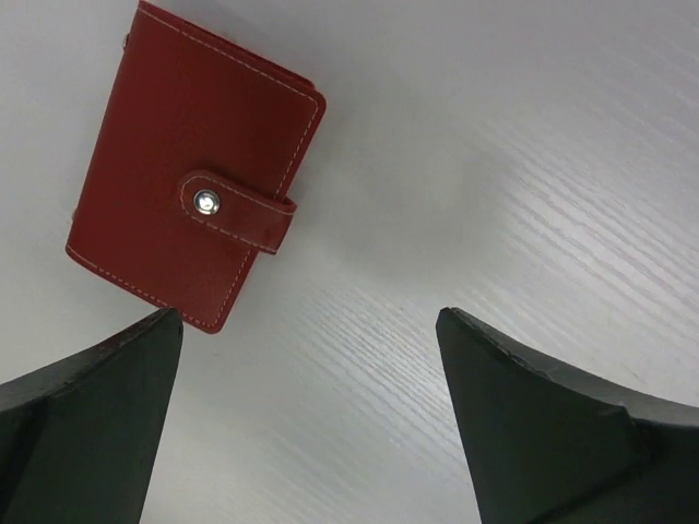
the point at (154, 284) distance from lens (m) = 0.188
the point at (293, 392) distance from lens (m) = 0.213
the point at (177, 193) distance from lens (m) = 0.175
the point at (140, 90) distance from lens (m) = 0.166
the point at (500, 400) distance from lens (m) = 0.103
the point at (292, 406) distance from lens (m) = 0.215
